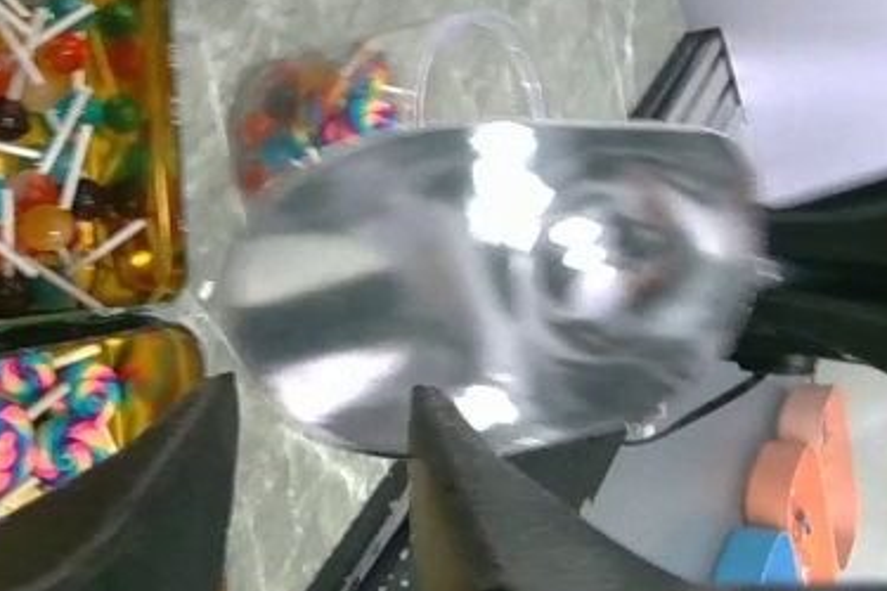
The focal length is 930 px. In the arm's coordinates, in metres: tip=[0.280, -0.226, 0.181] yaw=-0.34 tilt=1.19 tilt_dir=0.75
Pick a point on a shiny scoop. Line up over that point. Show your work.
Shiny scoop: pixel (557, 275)
Where the gripper would land: (304, 403)
Offset right in the image ≈ 0.037 m
Offset up in the image ≈ 0.022 m
Image right, in the arm's axes = (cos(yaw), sin(yaw)) = (cos(-0.34), sin(-0.34)) = (0.943, -0.333)
Image up, in the arm's axes = (-sin(yaw), cos(yaw)) = (0.333, 0.943)
Move = offset right × image right + offset up × image up = 0.037 × (0.943, -0.333) + 0.022 × (0.333, 0.943) = (0.042, 0.008) m
New position = tip + move = (0.280, -0.226) + (0.042, 0.008) = (0.322, -0.218) m
Distance to move = √(0.042² + 0.008²) = 0.043 m
Lined up before the move (within 0.02 m)? 0.043 ≥ 0.02, so no
